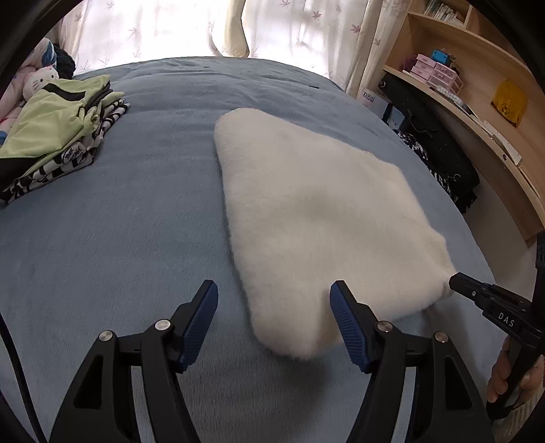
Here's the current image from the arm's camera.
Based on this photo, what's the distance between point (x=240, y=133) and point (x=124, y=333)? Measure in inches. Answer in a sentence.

It comes to 9.4 inches.

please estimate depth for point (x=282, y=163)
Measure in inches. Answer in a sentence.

The camera is 7.4 inches from point (x=282, y=163).

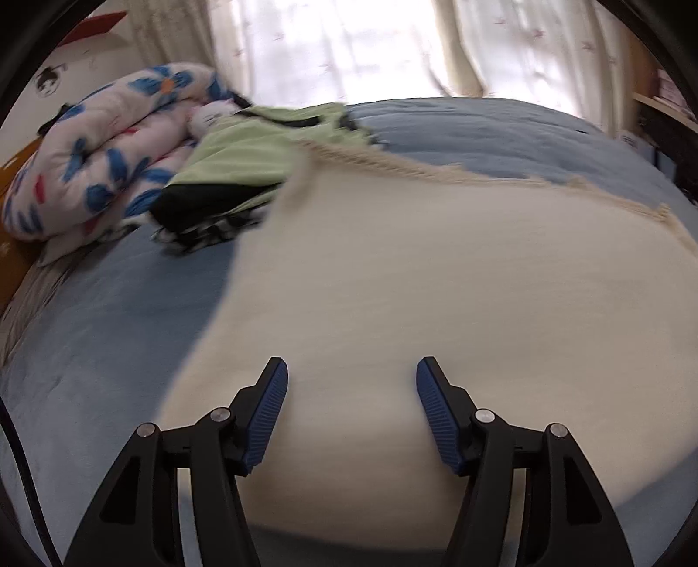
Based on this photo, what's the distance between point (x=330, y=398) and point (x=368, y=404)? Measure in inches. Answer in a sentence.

It comes to 0.7 inches.

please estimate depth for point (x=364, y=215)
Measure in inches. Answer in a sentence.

The camera is 7.9 inches from point (x=364, y=215).

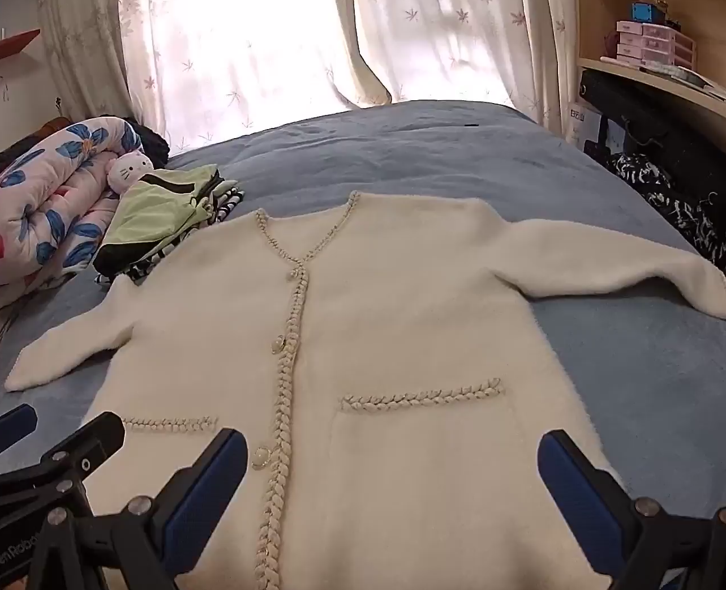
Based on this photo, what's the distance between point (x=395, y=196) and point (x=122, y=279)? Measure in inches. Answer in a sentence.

It comes to 19.7 inches.

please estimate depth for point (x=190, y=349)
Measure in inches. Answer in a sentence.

The camera is 14.7 inches from point (x=190, y=349).

